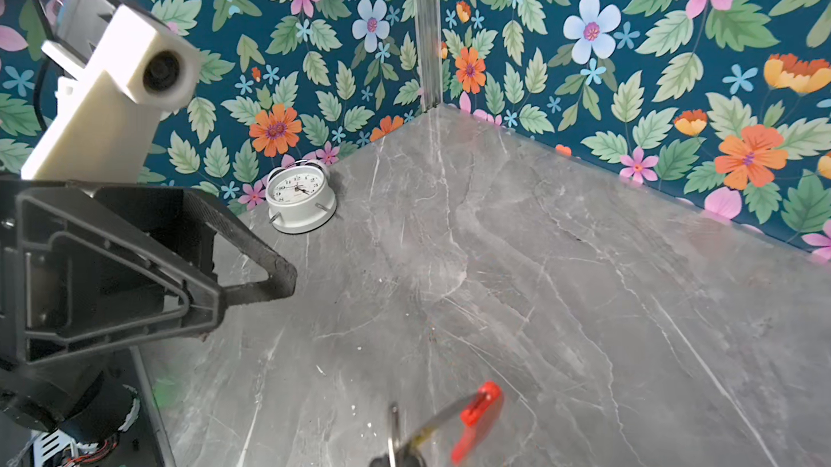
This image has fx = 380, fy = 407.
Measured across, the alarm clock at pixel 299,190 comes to 104 mm.
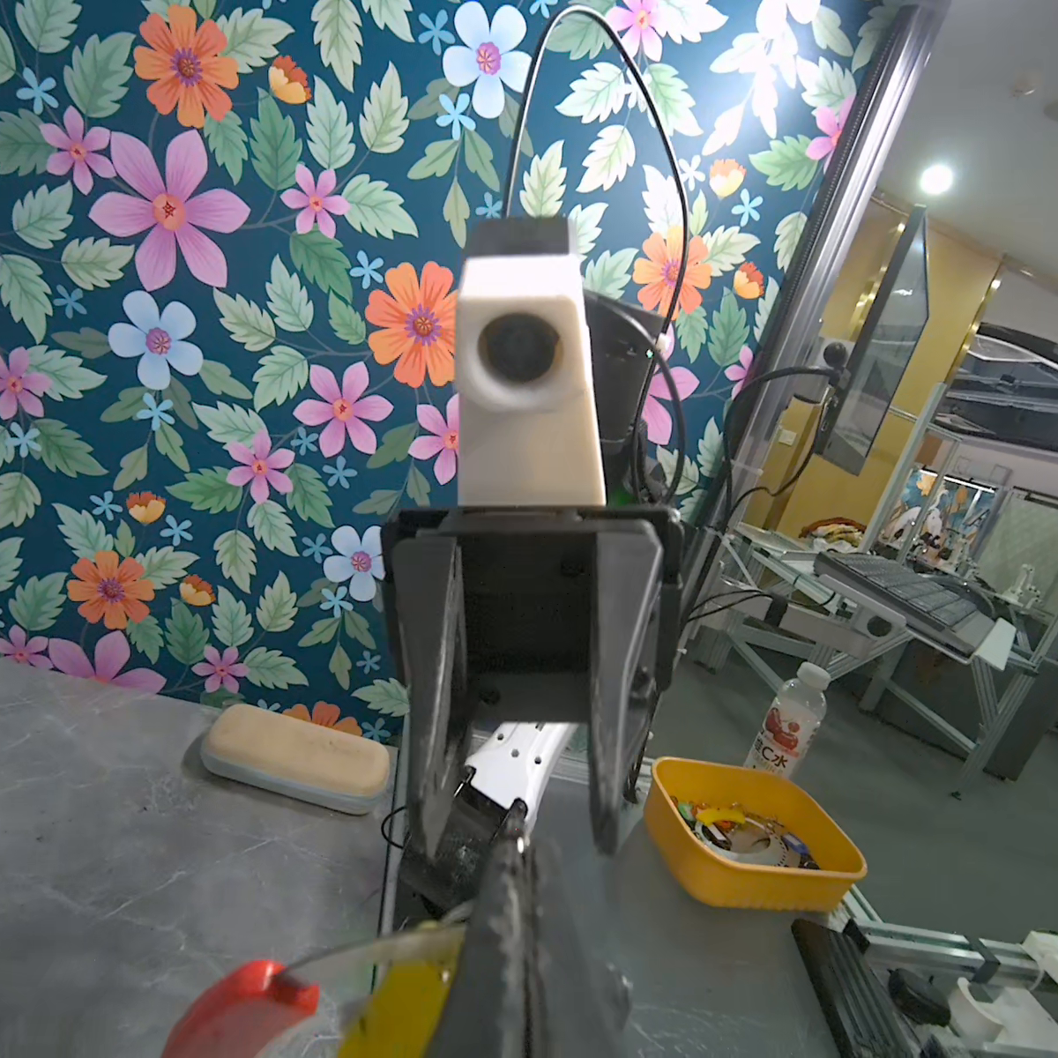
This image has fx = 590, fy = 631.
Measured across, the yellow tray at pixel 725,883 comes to 256 mm.
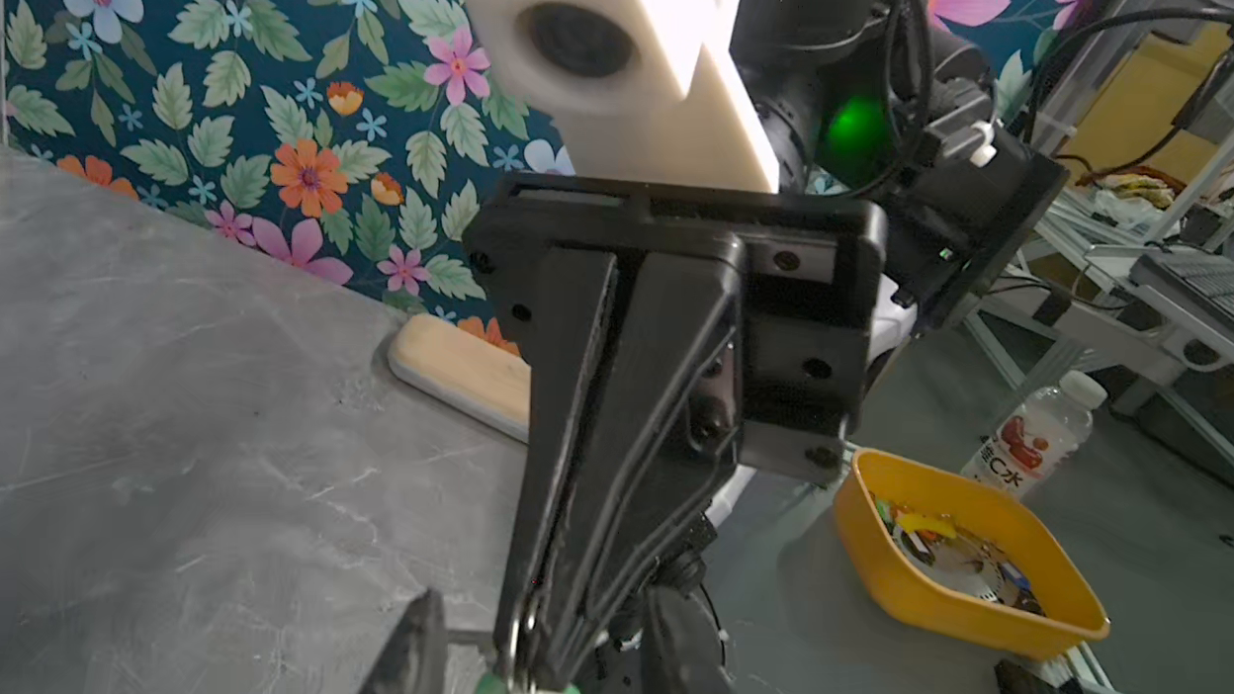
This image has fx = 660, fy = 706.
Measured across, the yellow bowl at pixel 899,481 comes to 263 mm.
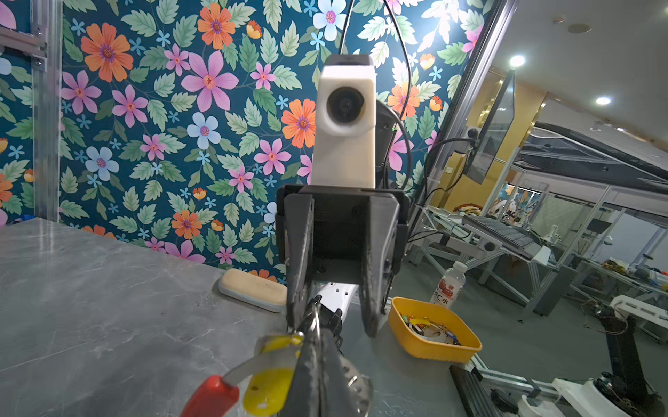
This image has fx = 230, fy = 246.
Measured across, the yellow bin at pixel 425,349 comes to 255 mm.
